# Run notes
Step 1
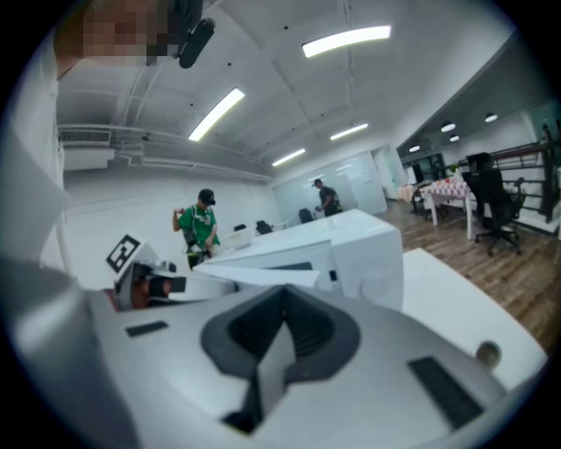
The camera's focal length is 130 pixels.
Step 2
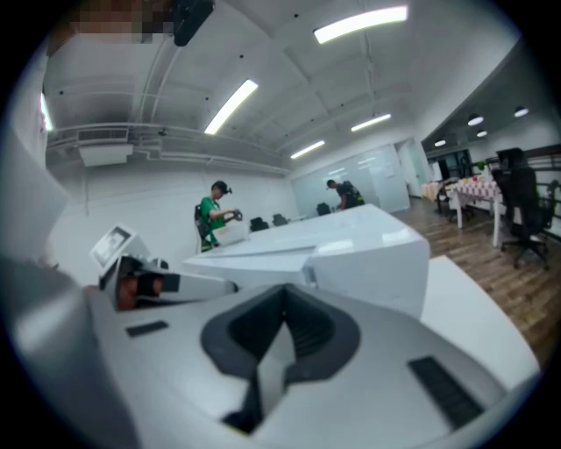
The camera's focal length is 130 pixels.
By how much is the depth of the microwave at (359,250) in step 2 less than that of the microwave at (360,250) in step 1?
0.07 m.

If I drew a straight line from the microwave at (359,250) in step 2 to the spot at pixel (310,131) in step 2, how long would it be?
5.18 m.

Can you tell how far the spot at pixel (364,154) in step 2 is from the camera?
4.12 m.

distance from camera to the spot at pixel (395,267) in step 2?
0.09 m.

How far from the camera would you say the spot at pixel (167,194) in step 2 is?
2.33 m.

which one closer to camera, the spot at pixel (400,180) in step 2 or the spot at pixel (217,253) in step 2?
The spot at pixel (217,253) in step 2.

